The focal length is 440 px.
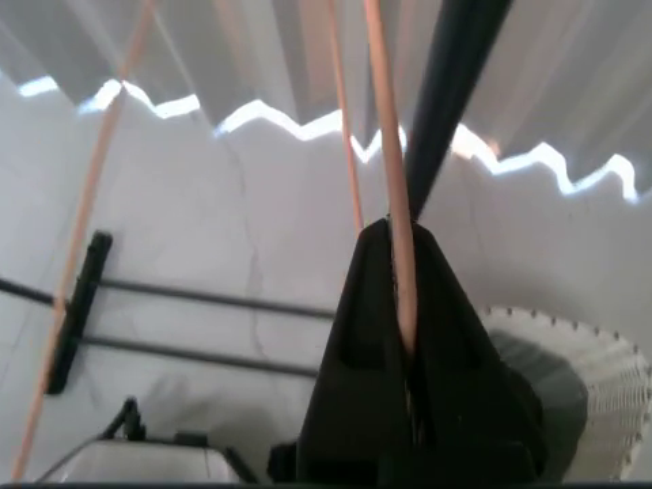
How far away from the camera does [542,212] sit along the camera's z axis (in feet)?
3.793

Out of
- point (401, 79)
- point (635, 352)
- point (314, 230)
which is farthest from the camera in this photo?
point (314, 230)

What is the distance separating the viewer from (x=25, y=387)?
106.6 centimetres

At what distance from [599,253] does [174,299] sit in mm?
1115

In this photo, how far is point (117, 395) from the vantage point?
3.459 feet

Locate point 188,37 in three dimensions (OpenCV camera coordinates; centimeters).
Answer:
(-30.0, -45.1, 96.9)

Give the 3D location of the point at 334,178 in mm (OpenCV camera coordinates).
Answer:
(23, -180, 1205)

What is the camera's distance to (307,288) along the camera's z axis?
3.670 feet

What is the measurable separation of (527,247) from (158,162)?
40.58 inches

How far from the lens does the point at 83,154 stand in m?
1.256

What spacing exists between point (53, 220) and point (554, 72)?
1.266 meters

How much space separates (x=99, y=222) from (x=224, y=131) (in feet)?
1.351

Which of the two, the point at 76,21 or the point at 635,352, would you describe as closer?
the point at 635,352

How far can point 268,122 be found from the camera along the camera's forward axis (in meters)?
1.259

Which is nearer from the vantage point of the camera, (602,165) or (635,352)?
(635,352)

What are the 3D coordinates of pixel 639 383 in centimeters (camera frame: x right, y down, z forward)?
(46.5, 20.7, 61.6)

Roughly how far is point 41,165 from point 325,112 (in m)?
0.797

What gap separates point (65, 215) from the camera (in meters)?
1.202

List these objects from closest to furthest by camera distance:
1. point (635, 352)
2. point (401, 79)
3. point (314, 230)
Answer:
point (635, 352) < point (401, 79) < point (314, 230)

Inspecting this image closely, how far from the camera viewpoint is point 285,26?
871mm

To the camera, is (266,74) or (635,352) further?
(266,74)

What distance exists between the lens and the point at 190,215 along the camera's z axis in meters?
1.190

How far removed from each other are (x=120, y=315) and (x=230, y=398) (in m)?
0.346
